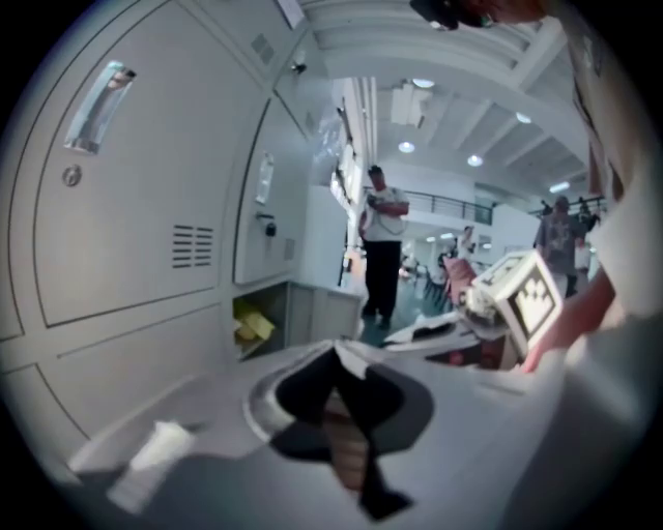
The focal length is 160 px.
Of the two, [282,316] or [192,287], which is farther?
[282,316]

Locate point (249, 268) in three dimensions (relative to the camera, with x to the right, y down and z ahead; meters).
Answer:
(-0.172, 0.006, 0.295)

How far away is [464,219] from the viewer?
4.93m

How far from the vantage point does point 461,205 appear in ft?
16.18

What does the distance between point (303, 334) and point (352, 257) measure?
14.622 feet

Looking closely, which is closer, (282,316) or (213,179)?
(213,179)

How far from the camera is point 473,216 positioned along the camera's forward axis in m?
4.83

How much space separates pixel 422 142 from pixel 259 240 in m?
6.70

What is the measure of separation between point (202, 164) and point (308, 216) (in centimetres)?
42.4

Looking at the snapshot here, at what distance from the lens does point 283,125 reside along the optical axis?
30.5cm

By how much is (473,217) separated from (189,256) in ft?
25.21

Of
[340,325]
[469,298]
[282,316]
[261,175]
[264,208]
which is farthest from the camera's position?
[282,316]

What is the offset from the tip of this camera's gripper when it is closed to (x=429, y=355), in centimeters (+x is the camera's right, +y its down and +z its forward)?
(7.8, 2.7, 0.5)

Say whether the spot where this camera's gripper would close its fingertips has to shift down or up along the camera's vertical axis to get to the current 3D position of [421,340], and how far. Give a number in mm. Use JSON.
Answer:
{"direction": "down", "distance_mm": 26}

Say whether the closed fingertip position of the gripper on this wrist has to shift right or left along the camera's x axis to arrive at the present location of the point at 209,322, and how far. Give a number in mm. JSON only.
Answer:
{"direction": "left", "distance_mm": 227}

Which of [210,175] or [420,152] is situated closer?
[210,175]

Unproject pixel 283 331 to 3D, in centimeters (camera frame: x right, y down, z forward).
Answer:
(-18.6, 24.5, 53.8)

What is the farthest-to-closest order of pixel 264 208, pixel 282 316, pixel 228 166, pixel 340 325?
pixel 282 316 > pixel 340 325 > pixel 264 208 > pixel 228 166

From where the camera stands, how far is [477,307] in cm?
13.2

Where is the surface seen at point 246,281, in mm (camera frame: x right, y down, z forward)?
(-176, 31, 288)

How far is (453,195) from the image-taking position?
16.207 feet

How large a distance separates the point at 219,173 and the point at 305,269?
442 mm

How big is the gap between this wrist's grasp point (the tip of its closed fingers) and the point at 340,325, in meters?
0.39

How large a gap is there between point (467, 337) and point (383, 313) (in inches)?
72.71

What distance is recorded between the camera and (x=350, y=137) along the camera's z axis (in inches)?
163.77

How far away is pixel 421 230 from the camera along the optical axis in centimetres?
533.8

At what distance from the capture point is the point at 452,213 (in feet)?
16.61
